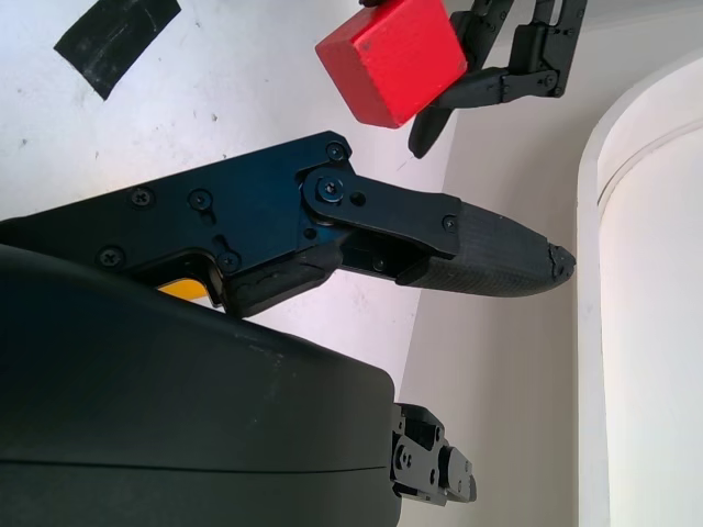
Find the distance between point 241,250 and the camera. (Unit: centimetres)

approx. 7.7 cm

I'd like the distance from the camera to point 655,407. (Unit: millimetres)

approx. 581 mm

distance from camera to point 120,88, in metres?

approx. 0.225 m

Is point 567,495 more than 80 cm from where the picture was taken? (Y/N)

N

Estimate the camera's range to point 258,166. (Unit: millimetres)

approx. 83 mm

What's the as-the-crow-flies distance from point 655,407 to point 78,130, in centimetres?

approx. 70.5 cm

